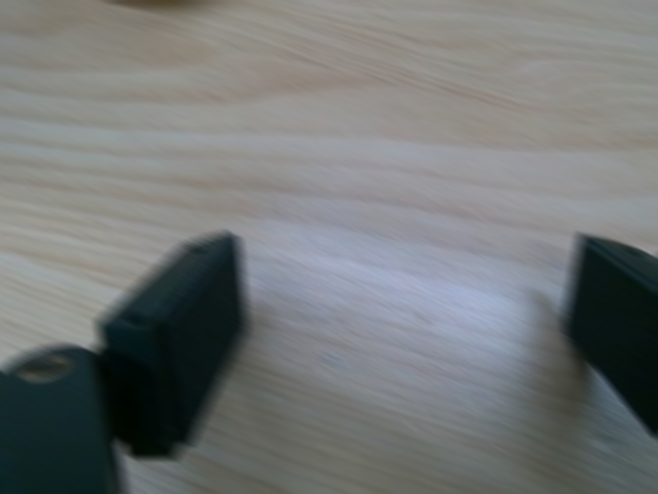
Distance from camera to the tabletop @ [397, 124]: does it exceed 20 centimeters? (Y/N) N
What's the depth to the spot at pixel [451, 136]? about 12.6 centimeters
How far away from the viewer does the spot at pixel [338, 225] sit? about 11.5 centimeters
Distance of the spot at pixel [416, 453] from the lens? about 8.8 centimeters
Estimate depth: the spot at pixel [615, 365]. about 7.4 centimeters
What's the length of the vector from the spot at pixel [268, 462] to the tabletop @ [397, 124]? about 9.3 centimeters
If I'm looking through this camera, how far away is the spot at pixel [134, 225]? about 11.9 centimeters
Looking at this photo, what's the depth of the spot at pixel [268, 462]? about 9.0 centimeters
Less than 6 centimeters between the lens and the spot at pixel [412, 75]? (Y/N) N
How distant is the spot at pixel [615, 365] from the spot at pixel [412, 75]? about 10.2 centimeters
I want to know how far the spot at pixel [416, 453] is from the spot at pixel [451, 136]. about 8.4 centimeters
